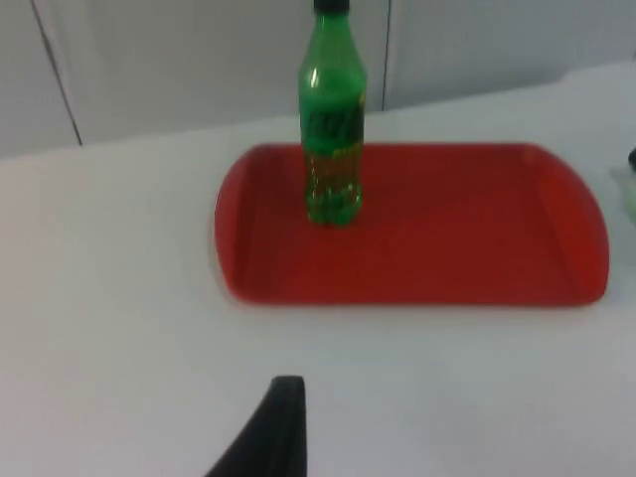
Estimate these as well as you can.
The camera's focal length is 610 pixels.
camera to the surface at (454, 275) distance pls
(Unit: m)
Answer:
Roughly 0.579 m
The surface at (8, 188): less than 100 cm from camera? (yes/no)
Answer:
Yes
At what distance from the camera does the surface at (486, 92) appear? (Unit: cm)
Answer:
Roughly 84.2 cm
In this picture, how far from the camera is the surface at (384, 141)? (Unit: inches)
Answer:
Roughly 29.6 in
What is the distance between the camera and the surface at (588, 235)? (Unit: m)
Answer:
Roughly 0.593 m
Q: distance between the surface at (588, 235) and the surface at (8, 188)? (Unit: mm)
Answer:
Roughly 615 mm
